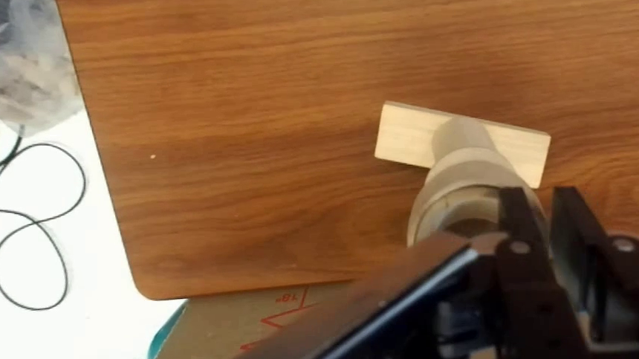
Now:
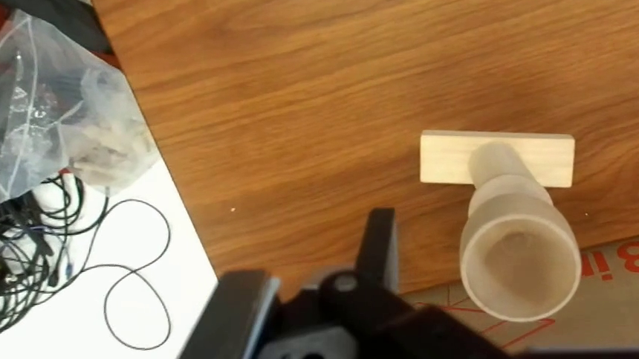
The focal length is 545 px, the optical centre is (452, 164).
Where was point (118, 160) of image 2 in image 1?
[40, 98]
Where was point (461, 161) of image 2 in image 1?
[422, 140]
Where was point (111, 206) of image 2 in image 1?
[23, 147]
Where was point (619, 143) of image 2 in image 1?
[593, 153]
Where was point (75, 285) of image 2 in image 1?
out of view
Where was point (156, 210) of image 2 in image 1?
[74, 160]
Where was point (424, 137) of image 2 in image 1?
[387, 108]
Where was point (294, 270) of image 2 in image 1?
[216, 237]
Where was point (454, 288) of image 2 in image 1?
hidden
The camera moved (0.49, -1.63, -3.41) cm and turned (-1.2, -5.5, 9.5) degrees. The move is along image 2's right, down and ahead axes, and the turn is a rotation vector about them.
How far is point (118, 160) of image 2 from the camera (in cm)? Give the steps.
Same point in image 1: (40, 98)
Lens distortion: small
Corrected for the turn = (40, 98) rotated by (1.2, 5.5, -9.5) degrees = (111, 152)
Parallax in y = 152 - 160 = -8 px, too small to triangulate
Estimated depth: about 109.4 cm
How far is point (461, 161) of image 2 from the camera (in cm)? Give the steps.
Same point in image 1: (422, 140)
Lens distortion: small
Corrected for the turn = (422, 140) rotated by (1.2, 5.5, -9.5) degrees = (470, 130)
Parallax in y = 130 - 161 = -31 px
Pixels from centre = 130 - 164 = -34 px
Depth = (focal length * move down - pixels from centre * move ahead) / parallax = (545 * (-1.63) - (-34) * (-3.41)) / (-31) = (-888.35 - 115.94) / (-31) = -1004.29 / (-31) = 32.4 cm
